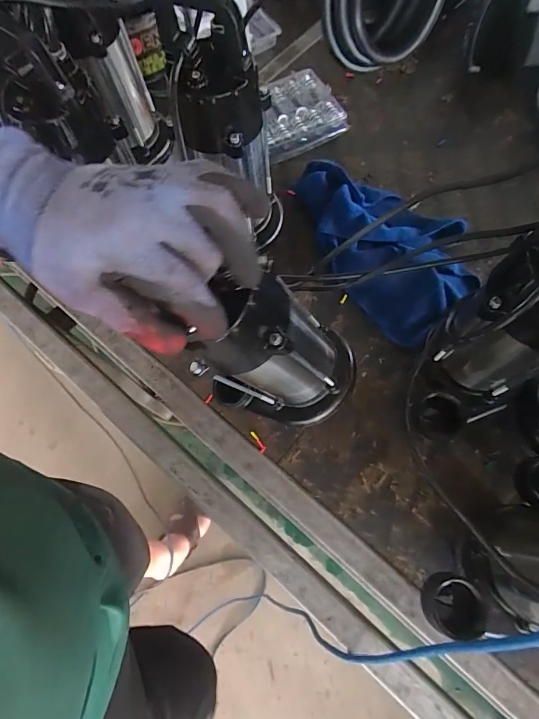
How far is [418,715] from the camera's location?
1.361 feet

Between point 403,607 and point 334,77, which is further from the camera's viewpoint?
point 334,77

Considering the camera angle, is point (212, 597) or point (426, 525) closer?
point (426, 525)

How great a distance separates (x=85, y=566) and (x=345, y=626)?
0.980ft

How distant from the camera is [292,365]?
1.318 feet

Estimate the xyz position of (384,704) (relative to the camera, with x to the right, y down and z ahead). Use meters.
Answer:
(0.286, 0.860, 1.007)

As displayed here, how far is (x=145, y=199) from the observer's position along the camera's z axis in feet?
0.711

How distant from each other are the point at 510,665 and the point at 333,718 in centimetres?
85.0

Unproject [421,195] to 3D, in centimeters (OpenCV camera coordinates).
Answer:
(14.0, -15.1, 37.1)

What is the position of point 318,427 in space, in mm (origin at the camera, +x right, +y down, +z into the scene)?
(64, 88, 525)

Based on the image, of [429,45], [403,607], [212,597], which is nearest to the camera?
[403,607]

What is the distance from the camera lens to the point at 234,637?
111.3 centimetres

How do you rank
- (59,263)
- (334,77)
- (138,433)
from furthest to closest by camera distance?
(334,77) → (138,433) → (59,263)

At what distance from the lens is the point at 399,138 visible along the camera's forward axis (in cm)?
66.9

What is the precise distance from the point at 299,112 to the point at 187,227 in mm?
554

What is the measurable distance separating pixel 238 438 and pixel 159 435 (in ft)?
0.343

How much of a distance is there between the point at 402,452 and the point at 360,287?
9.19 inches

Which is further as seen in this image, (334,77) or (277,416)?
(334,77)

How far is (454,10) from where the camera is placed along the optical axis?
29.93 inches

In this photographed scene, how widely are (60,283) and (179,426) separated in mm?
326

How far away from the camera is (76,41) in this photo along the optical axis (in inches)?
18.38

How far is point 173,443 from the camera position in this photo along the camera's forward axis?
20.71 inches

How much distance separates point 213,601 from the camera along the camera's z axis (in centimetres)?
119.3
